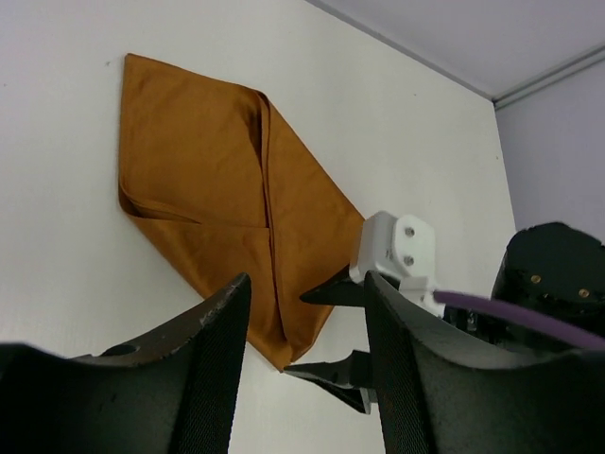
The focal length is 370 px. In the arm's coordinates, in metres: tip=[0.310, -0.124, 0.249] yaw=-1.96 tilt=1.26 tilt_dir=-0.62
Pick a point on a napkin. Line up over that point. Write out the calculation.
Napkin: pixel (198, 180)
Where the gripper would land: (157, 315)
Offset right in the picture ~ 0.025 m
Offset up in the picture ~ 0.138 m
Picture right, in the arm's axes = (cos(yaw), sin(yaw)) = (cos(-1.96), sin(-1.96)) = (-0.379, -0.925)
Picture up, in the arm's axes = (-sin(yaw), cos(yaw)) = (0.925, -0.379)
Move = offset right * picture right + offset up * picture up = 0.025 * (-0.379, -0.925) + 0.138 * (0.925, -0.379) = (0.118, -0.075) m
New position = tip + move = (0.310, -0.124) + (0.118, -0.075) = (0.428, -0.199) m
Distance to move = sqrt(0.118**2 + (-0.075)**2) = 0.140 m
Lined up to begin with (within 0.02 m)? 0.140 >= 0.02, so no
